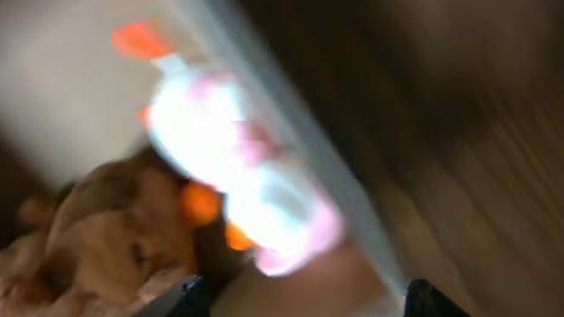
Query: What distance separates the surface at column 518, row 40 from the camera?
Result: about 0.193 metres
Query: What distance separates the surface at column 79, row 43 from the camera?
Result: about 0.200 metres
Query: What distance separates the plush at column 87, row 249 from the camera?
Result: about 0.160 metres
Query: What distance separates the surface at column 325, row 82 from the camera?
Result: about 0.202 metres
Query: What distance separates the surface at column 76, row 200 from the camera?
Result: about 0.173 metres
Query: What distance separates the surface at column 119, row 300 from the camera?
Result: about 0.160 metres
